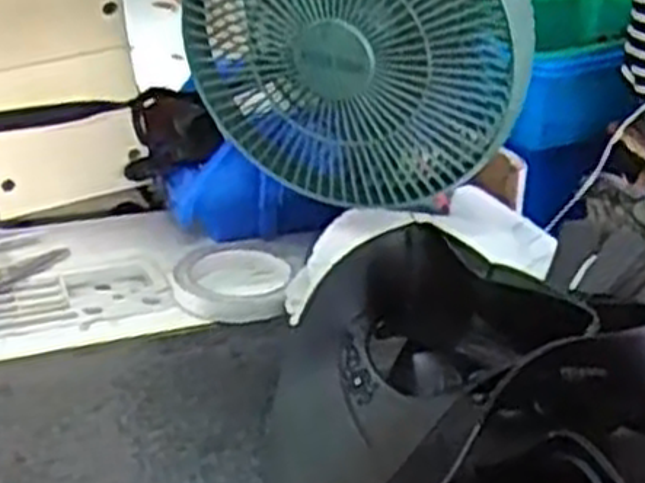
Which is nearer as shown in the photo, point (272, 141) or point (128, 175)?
point (272, 141)

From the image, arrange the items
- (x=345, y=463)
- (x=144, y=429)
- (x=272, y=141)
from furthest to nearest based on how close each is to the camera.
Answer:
(x=272, y=141) → (x=144, y=429) → (x=345, y=463)

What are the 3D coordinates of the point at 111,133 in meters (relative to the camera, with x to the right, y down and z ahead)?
(-0.177, -0.091, 0.879)

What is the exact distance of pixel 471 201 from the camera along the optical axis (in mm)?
826

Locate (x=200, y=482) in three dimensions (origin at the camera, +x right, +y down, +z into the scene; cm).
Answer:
(-6.7, 13.2, 58.3)

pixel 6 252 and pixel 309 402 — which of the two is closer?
pixel 309 402

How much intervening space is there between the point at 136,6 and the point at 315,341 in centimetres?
116.3

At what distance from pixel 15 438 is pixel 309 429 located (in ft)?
0.571

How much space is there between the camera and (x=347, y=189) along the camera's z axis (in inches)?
29.30

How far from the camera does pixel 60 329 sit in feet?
2.468

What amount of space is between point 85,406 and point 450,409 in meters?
0.249

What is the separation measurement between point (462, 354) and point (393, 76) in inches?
7.46

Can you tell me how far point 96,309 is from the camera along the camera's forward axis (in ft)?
2.569

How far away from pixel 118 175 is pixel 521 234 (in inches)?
13.65

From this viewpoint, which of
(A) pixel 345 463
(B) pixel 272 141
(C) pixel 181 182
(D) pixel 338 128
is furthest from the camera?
(C) pixel 181 182

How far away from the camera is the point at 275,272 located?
2.681ft

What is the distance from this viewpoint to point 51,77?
86.8 centimetres

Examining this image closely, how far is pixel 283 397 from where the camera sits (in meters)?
0.612

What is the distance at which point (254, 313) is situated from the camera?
2.497ft

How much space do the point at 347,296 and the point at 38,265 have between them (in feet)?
1.025

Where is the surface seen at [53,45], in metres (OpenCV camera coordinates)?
(-0.214, -0.156, 0.834)

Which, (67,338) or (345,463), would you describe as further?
(67,338)

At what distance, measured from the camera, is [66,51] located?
0.845m
